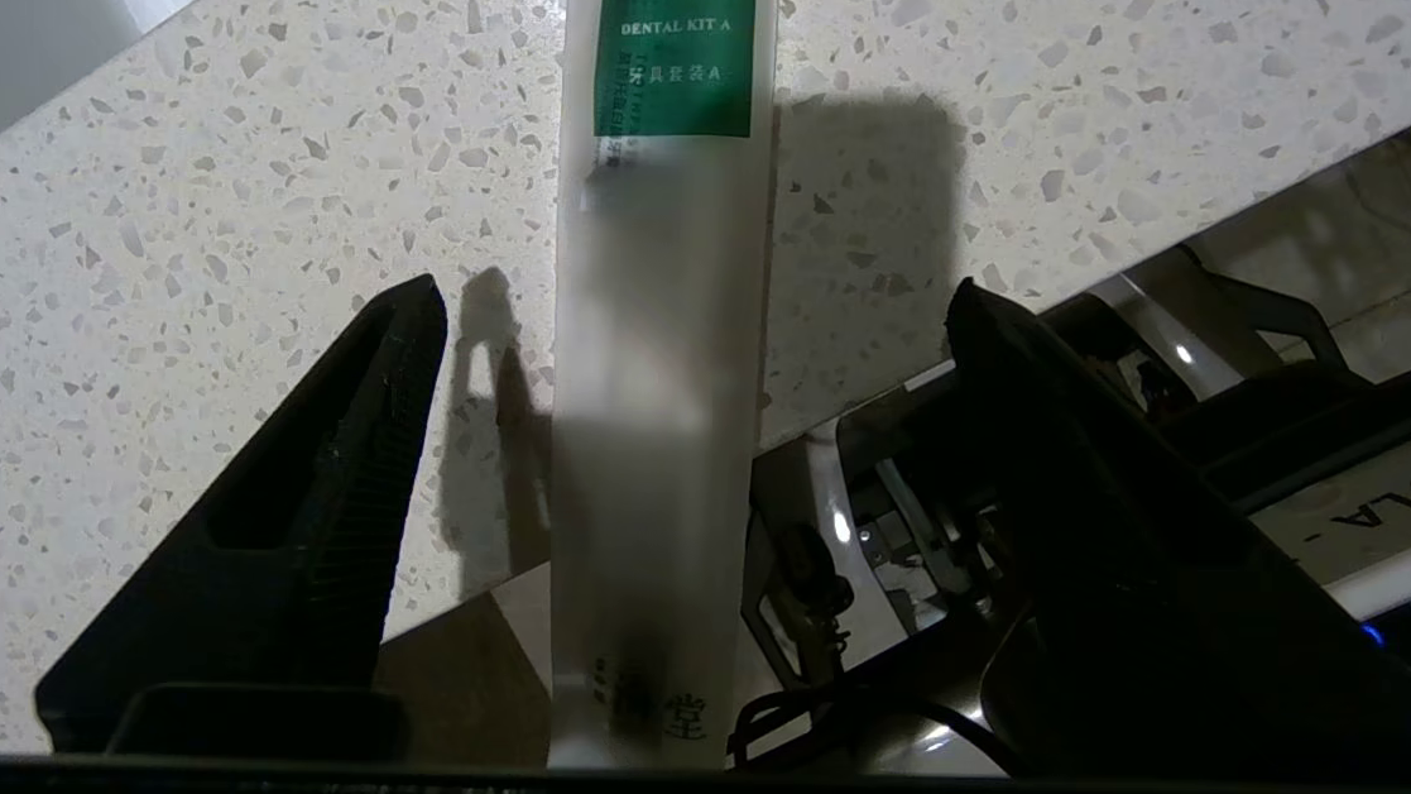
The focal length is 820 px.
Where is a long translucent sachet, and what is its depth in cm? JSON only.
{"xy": [666, 264], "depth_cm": 13.5}
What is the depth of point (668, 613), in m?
0.095
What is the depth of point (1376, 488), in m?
0.273
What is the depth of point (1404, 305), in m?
0.898
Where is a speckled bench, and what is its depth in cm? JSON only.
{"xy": [138, 264], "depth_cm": 16.4}
